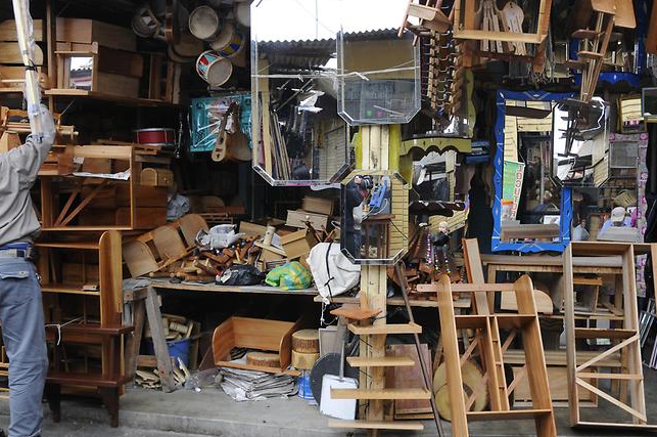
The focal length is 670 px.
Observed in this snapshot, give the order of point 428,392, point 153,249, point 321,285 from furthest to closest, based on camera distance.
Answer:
point 153,249
point 321,285
point 428,392

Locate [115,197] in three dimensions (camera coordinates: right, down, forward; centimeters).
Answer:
(-209, -22, 677)

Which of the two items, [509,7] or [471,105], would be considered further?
[471,105]

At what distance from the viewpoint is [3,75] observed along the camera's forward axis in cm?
656

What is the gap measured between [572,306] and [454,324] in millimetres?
1032

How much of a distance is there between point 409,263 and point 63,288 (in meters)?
3.06

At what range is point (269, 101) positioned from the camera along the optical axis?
223 inches

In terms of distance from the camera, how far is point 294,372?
6.26 meters

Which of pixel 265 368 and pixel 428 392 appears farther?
pixel 265 368

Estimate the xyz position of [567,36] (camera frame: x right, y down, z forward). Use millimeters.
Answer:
(2194, -1670, 5985)

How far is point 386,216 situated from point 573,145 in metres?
2.31

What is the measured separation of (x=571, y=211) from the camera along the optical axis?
6443mm

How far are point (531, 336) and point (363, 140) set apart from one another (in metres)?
1.95

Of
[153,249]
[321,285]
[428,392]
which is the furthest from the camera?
[153,249]

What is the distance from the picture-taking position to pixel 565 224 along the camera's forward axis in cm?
645

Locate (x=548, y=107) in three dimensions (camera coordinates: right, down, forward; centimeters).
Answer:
(212, -106, 632)

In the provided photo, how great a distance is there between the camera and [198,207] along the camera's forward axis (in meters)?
7.91

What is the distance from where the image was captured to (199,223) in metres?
7.40

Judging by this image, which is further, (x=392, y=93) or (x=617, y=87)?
(x=617, y=87)

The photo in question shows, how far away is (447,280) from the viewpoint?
4979mm

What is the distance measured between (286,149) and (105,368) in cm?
231

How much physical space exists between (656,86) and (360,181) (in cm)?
329

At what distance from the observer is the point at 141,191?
6.79 meters
